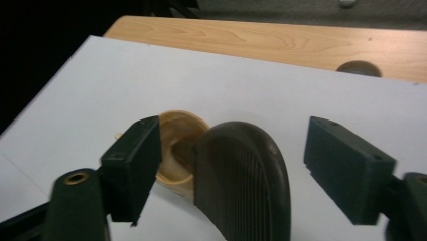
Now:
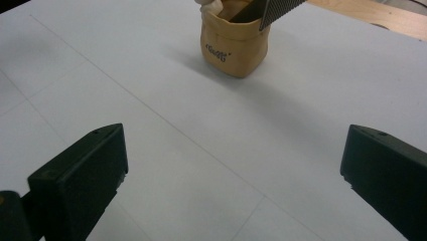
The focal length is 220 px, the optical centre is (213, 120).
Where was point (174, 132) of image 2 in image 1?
out of view
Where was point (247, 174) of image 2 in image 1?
out of view
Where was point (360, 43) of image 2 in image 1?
[341, 108]
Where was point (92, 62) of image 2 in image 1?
hidden
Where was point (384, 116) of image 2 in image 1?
hidden
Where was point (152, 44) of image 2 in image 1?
hidden
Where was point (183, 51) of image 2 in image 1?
hidden
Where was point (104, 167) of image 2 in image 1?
on the gripper
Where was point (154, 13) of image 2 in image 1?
[113, 121]
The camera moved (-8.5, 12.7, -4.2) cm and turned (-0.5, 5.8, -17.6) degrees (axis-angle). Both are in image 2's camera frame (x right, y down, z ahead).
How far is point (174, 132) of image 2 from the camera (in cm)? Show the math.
Same point in image 1: out of view, so can't triangulate
Estimated depth ≈ 24.1 cm
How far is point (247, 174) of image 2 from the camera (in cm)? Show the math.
Same point in image 1: out of view, so can't triangulate
Estimated depth ≈ 21.0 cm
